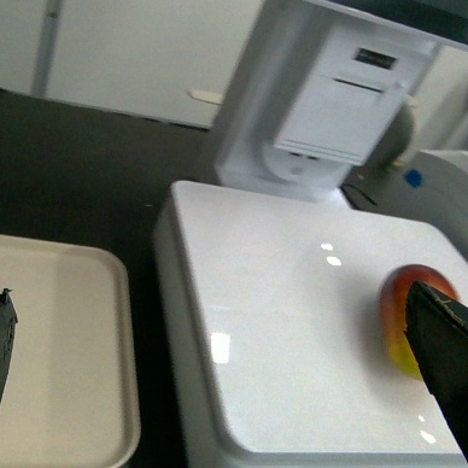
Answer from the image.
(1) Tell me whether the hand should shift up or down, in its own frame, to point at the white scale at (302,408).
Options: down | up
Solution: down
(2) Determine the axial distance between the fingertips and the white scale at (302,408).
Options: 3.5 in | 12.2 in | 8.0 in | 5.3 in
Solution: 5.3 in
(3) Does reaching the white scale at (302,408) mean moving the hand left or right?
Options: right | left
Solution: right
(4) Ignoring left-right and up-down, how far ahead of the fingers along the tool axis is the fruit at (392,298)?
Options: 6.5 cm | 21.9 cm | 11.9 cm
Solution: 21.9 cm
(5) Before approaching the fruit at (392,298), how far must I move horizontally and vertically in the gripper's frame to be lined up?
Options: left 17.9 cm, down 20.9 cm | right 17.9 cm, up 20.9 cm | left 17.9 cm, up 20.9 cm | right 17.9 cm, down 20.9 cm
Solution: right 17.9 cm, down 20.9 cm
